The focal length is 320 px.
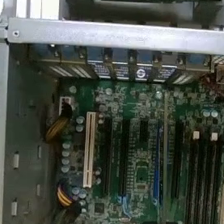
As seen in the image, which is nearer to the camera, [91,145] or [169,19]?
[91,145]

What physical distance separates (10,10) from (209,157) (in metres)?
0.256

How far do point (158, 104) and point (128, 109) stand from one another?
36 mm

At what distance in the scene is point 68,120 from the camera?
0.311 metres

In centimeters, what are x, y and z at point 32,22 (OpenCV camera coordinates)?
(-5.4, -6.1, 22.6)

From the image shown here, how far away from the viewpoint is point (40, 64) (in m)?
0.282

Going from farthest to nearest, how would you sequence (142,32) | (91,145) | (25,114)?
(91,145) > (25,114) > (142,32)

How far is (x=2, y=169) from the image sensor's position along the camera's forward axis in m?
0.229

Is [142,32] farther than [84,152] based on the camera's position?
No

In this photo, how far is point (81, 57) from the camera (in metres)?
0.265

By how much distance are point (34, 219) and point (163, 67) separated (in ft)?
0.621

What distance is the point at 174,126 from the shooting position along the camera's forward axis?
0.368 m

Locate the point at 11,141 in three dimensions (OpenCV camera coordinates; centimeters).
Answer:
(-7.4, 2.2, 24.2)

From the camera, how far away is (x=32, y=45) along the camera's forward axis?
26.2 centimetres

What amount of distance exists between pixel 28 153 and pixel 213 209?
222mm

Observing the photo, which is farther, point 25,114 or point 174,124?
point 174,124

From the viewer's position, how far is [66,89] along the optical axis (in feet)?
1.234

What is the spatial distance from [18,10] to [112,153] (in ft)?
0.678

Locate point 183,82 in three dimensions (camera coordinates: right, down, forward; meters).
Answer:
(0.078, -0.032, 0.344)

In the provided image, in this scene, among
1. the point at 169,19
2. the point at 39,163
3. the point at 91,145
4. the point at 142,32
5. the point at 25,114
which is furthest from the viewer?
the point at 169,19

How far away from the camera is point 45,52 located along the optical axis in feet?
0.858

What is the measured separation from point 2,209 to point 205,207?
23.4 cm

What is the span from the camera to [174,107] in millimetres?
369
